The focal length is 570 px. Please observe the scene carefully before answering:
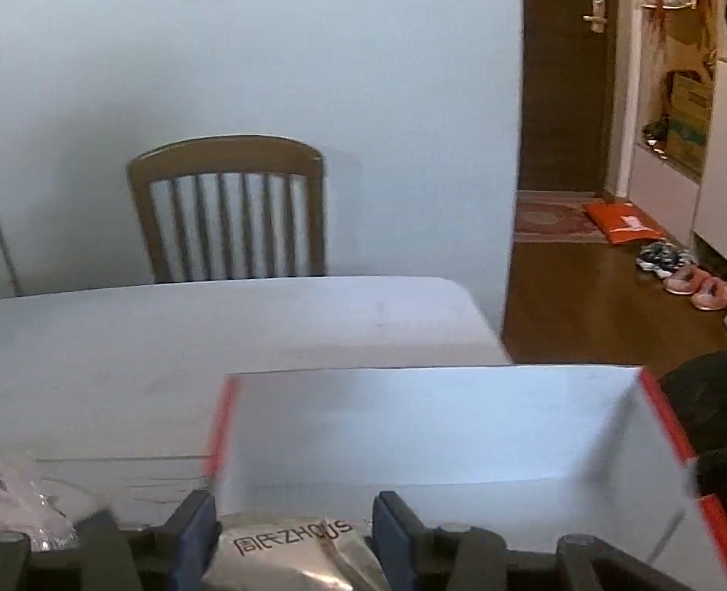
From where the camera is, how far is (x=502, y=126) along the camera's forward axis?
1270 mm

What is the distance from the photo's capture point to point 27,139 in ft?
3.80

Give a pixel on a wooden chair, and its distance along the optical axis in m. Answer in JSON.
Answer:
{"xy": [229, 206], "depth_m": 1.304}

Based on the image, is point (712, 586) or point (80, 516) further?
point (80, 516)

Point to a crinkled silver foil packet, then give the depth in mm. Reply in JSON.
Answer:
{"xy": [294, 563], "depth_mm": 116}

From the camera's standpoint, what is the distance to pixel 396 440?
38.4cm

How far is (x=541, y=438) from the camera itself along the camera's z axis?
0.39 m

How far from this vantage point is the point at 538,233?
2644mm

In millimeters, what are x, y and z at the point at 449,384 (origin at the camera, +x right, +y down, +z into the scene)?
(56, 56, 362)

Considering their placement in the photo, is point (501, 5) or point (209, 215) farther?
point (209, 215)

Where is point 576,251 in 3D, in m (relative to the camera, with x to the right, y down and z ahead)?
(0.992, -0.224, 2.525)

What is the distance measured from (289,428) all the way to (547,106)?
112.06 inches

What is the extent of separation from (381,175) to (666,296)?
154.0 cm

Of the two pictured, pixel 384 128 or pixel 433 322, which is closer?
pixel 433 322

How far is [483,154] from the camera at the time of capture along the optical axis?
4.266 ft

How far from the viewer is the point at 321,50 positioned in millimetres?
1153

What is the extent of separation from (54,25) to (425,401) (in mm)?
1196

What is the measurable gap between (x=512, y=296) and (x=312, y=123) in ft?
4.01

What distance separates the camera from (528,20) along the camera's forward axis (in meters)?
2.56
